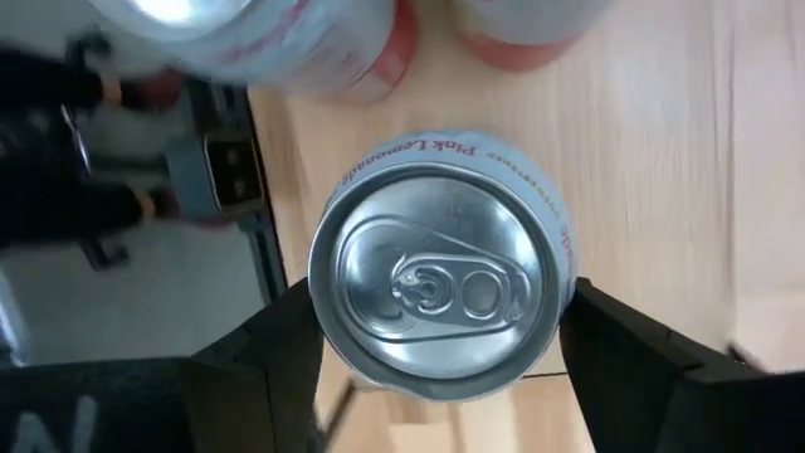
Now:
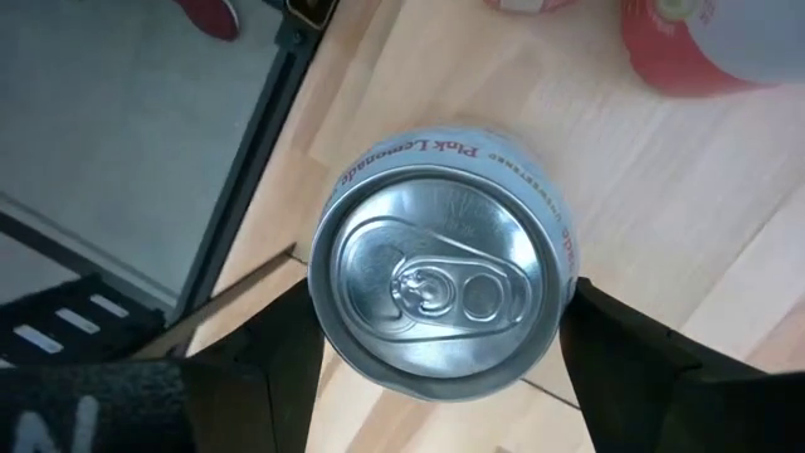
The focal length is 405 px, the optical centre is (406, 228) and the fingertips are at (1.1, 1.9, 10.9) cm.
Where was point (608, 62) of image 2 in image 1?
[476, 75]
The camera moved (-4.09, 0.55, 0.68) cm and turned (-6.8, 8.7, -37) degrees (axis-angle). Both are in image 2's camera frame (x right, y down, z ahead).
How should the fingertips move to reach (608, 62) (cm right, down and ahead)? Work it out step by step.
Same point in image 1: (476, 75)
Lens distortion: small
With the camera's turn undone = (476, 75) rotated by (6.8, -8.7, 37) degrees = (513, 83)
Shift in x = 513 − 608 = -95 px
Pixels from centre = 513 − 406 = 107 px
Depth = (focal length × move right − pixels from centre × move ahead) / shift = (405 × (-4.09) − 107 × 0.68) / (-95) = (-1656.45 − 72.76) / (-95) = -1729.21 / (-95) = 18.2 cm
Right of the camera ≈ 9.2 cm
Down from the camera ≈ -7.6 cm
Offset = (right, down, depth) − fingertips = (9.2, -7.6, 18.2) − (1.1, 1.9, 10.9) = (8.1, -9.5, 7.3) cm
Between the fingers? no
